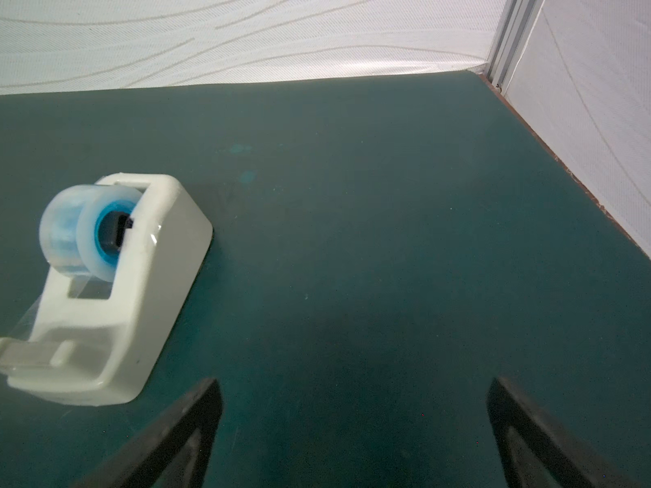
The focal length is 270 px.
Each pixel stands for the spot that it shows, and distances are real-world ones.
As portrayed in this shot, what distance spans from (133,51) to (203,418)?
44.3cm

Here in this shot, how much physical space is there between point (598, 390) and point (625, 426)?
0.018 metres

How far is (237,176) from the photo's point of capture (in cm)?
27.0

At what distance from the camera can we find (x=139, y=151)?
0.299 metres

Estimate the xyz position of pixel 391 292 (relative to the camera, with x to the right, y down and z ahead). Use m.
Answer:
(0.049, 0.033, 0.195)

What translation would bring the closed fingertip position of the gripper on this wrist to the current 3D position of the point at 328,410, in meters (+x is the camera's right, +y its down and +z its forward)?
(-0.006, 0.037, 0.057)

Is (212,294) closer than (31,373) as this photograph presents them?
No

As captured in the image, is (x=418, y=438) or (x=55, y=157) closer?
(x=418, y=438)

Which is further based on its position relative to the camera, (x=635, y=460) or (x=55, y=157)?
(x=55, y=157)

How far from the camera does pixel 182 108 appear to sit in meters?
0.355

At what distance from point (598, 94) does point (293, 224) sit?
33.0 centimetres

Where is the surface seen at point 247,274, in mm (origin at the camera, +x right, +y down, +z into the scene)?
(-55, 21, 206)

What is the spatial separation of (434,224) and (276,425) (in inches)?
7.16

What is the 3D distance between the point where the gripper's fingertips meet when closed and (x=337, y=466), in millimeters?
71

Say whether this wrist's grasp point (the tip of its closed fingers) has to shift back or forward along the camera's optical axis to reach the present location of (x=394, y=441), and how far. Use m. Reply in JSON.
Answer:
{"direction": "forward", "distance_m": 0.049}

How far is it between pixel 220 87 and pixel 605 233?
0.474m

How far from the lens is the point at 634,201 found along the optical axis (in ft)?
0.748

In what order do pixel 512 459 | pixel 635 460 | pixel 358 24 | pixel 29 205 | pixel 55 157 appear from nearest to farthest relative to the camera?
pixel 512 459 < pixel 635 460 < pixel 29 205 < pixel 55 157 < pixel 358 24

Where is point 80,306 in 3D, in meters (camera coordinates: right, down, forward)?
(-0.127, 0.030, 0.154)

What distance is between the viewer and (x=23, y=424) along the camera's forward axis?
156 mm

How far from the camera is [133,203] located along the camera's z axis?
0.563 ft

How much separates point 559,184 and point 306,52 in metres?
0.349

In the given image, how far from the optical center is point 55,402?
0.525ft

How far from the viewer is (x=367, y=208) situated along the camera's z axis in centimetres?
24.3

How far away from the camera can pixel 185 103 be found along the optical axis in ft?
1.195

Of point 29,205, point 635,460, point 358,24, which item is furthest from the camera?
point 358,24

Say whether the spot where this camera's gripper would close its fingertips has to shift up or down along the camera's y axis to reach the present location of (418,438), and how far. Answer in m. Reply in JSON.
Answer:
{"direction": "down", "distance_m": 0.047}
